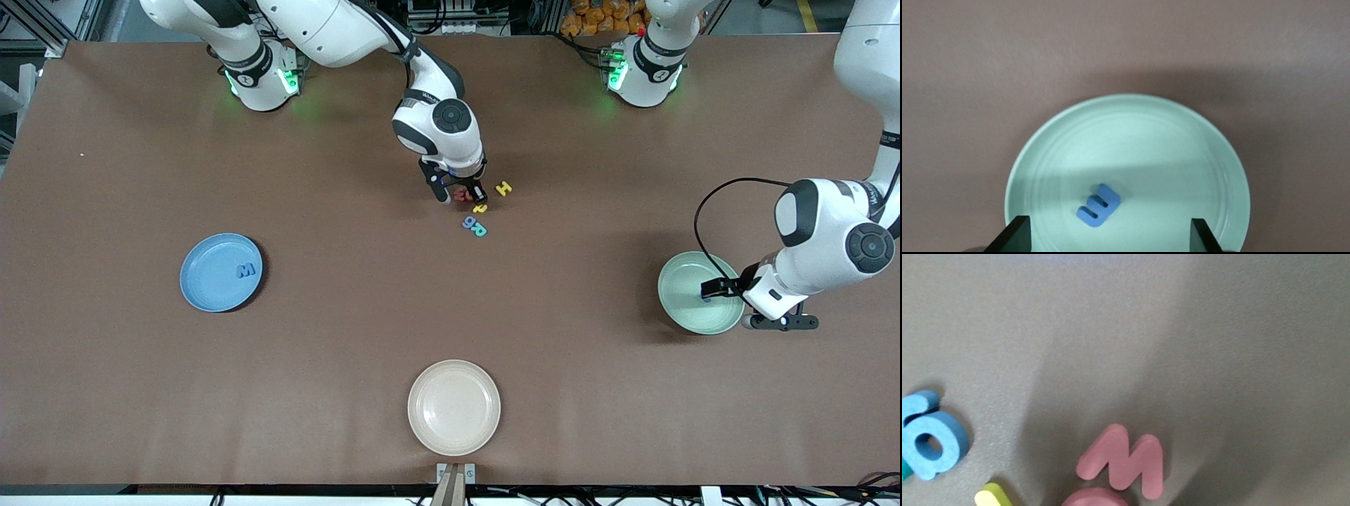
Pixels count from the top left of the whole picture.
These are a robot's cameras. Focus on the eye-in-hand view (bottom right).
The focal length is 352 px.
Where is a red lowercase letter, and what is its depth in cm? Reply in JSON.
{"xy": [1124, 460], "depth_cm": 13.6}
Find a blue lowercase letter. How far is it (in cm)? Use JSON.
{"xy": [926, 437], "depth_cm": 13.9}
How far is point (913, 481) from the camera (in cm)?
14.8
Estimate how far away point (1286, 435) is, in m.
0.143
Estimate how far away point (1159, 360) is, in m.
0.135
